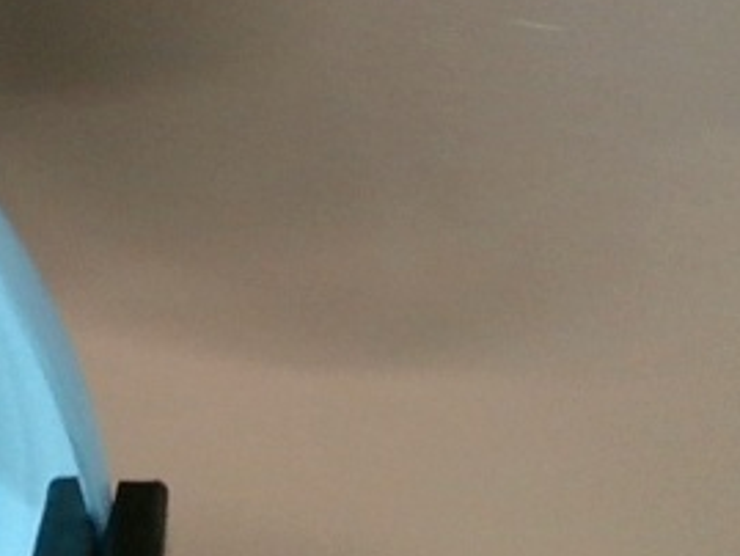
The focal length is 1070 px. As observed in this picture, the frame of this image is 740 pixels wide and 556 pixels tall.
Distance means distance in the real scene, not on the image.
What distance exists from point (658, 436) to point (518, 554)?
3.07 inches

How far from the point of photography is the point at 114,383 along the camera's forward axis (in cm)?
37.2

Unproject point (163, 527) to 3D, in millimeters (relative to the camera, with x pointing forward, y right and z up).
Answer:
(148, -28, -34)

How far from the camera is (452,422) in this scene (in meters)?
0.38

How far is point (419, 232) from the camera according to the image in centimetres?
32.6

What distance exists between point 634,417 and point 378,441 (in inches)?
3.30

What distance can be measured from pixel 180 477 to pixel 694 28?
0.783 feet

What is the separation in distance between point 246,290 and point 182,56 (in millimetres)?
86

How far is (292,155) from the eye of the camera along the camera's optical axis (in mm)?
309

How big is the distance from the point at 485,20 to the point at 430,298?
9.7 centimetres

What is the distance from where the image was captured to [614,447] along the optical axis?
383 mm

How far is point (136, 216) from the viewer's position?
324 millimetres

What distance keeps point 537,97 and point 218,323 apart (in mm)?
127

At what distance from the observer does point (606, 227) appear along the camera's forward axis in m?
0.32

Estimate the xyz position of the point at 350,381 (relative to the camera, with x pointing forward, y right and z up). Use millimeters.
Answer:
(367, -8, -34)

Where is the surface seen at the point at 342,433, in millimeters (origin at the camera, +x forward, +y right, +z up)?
(384, -11, -53)

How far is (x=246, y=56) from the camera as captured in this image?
11.32 inches

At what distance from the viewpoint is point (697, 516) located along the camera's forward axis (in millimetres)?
403
